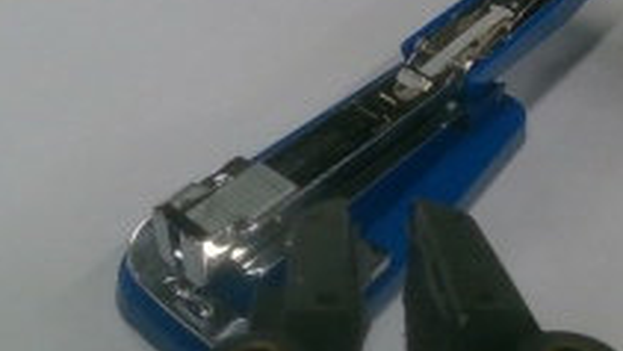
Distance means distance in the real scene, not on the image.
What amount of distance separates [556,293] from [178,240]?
0.10 metres

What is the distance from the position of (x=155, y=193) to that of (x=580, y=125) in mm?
143

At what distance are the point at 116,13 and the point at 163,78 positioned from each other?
0.05m

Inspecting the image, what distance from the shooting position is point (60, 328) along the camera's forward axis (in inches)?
6.14

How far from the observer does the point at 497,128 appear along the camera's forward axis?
20.1 cm

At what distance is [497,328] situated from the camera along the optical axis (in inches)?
2.98

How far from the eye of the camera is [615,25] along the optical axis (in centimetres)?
26.6

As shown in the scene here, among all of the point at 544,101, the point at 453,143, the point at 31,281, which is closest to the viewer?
the point at 31,281

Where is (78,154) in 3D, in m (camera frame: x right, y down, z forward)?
(-0.072, -0.006, 0.201)

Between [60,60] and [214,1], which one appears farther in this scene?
[214,1]

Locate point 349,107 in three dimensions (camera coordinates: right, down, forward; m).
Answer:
(0.010, -0.018, 0.171)

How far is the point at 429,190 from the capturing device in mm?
181

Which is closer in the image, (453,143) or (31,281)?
(31,281)

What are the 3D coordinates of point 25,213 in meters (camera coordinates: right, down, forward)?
(-0.081, 0.011, 0.182)

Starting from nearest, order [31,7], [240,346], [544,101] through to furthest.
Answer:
[240,346], [544,101], [31,7]

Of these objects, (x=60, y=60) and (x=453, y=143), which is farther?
(x=60, y=60)

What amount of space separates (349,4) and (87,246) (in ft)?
0.50

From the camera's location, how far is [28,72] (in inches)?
9.04

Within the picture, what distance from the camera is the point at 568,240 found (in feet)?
0.60

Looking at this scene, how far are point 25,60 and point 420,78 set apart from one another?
14.4cm

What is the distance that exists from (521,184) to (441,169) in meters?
0.03

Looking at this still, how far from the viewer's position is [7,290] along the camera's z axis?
0.16m

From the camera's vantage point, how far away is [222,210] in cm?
13.7
